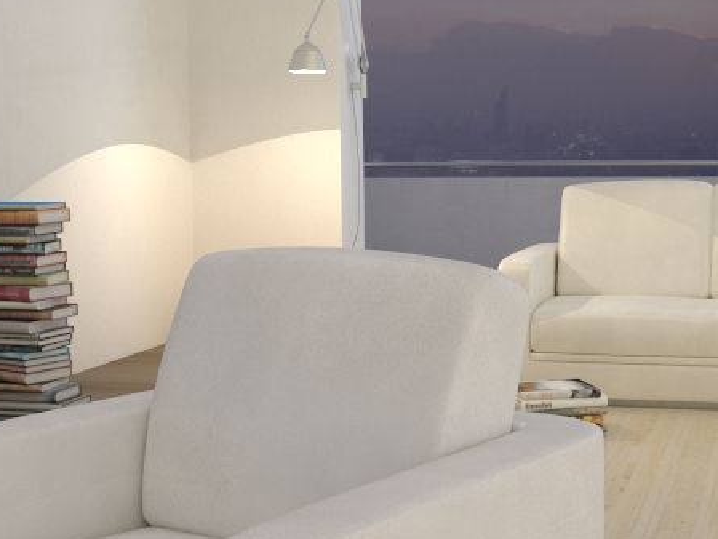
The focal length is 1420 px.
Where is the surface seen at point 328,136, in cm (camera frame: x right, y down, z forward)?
(-13, -58, 629)

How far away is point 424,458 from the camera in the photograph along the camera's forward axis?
212 cm

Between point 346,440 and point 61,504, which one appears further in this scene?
point 61,504

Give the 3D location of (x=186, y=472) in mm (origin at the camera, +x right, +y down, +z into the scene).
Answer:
(-291, 343, 2397)

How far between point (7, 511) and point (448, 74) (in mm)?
11552

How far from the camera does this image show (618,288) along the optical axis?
5.94 metres

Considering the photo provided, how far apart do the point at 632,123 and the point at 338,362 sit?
12543mm

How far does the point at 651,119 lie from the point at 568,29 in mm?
1327

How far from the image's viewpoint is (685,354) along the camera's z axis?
536 centimetres

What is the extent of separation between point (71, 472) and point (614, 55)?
12496 mm

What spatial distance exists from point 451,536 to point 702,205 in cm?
432

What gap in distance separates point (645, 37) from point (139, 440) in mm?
12589

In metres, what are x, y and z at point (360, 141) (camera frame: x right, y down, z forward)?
(0.01, -0.59, 6.57)

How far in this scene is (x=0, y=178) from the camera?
4.94 metres

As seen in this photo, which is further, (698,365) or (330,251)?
(698,365)

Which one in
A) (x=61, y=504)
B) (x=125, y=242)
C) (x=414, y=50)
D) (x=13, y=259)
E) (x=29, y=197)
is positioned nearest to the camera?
(x=61, y=504)

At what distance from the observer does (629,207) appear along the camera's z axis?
19.7 feet

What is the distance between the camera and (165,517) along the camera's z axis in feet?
7.98

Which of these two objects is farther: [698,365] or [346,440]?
[698,365]

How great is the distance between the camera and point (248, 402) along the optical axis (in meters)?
2.34

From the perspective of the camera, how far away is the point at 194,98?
6.46 meters

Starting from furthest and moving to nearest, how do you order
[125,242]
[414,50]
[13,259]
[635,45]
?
[635,45]
[414,50]
[125,242]
[13,259]

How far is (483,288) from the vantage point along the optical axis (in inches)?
86.2
